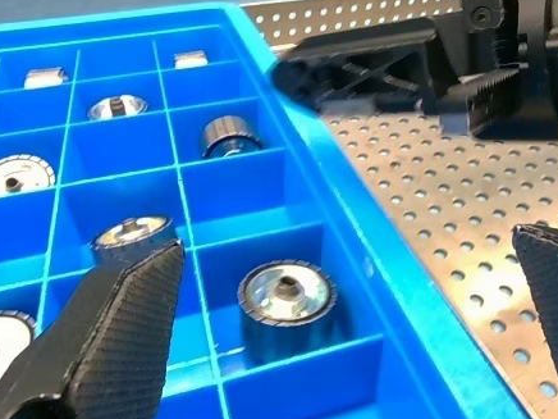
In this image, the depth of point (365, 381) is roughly 7.0 in.
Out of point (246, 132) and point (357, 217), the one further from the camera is point (246, 132).
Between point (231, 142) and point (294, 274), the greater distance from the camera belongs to point (231, 142).
